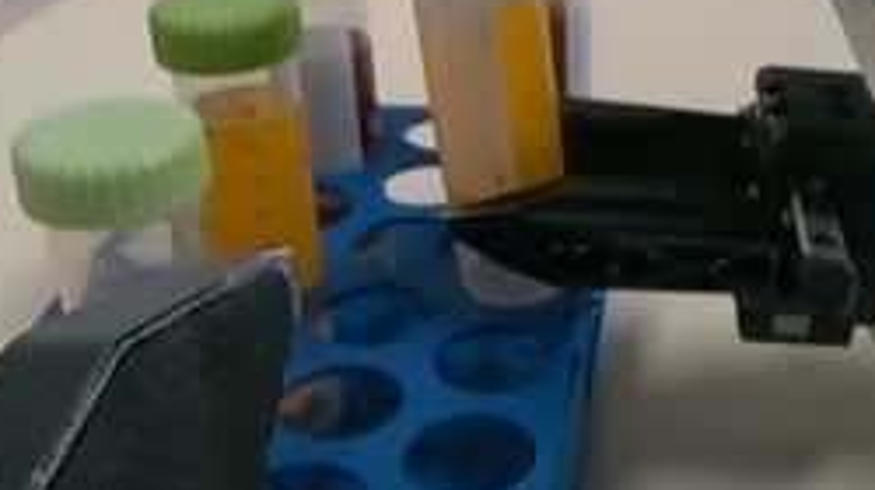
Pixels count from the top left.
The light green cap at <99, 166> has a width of 0.033 m.
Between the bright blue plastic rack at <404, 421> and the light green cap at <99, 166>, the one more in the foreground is the light green cap.
